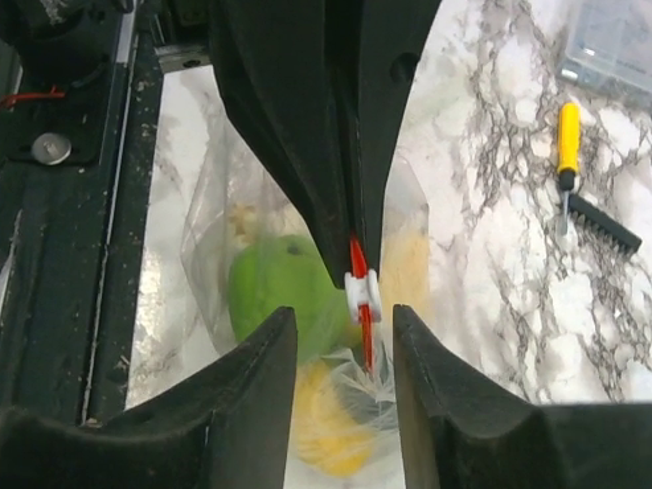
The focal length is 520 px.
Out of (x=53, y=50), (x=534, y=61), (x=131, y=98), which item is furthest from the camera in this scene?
(x=534, y=61)

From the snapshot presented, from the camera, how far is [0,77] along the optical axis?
1.536ft

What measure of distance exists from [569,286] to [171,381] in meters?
0.34

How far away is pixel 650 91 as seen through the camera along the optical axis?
497mm

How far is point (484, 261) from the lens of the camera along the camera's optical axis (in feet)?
1.45

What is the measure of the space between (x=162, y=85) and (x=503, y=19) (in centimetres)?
36.7

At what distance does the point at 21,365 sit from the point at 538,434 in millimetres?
422

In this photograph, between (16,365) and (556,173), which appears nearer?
(16,365)

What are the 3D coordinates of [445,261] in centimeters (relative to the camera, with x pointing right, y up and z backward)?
(10.2, -1.4, -43.9)

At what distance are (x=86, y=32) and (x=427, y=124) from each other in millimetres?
302

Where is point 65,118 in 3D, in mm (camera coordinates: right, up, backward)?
(-219, 107, -453)

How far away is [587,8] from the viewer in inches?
20.87

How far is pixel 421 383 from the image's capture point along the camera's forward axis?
0.287 ft

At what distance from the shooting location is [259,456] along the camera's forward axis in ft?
0.29

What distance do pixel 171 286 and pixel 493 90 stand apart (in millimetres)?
362

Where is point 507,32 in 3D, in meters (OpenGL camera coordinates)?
(0.197, 0.231, -0.552)

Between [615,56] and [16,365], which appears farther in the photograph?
[615,56]

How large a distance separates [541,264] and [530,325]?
0.06 meters

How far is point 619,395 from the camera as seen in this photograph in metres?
0.41

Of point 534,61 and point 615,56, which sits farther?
point 534,61

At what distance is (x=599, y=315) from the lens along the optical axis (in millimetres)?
431

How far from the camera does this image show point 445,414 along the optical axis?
7.1cm

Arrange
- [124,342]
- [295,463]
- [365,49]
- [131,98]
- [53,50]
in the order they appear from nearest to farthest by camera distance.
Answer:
[365,49] < [295,463] < [124,342] < [53,50] < [131,98]
